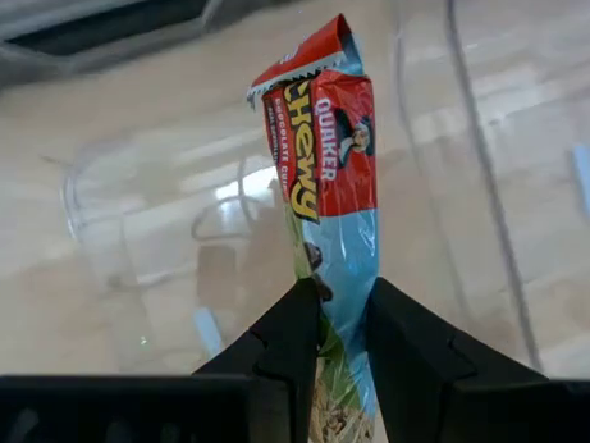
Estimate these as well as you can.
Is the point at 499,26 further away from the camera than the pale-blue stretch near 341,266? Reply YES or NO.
YES
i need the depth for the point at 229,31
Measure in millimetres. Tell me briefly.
The range from the camera to the point at 229,31 is 224 mm.
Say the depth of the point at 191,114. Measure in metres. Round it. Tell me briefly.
From the viewpoint of this photo, the point at 191,114 is 0.22 m away.
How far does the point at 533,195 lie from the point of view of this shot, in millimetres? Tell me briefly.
The point at 533,195 sits 229 mm from the camera.
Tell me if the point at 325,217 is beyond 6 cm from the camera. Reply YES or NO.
YES
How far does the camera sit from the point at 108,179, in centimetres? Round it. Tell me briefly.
The distance from the camera to the point at 108,179 is 22 cm.
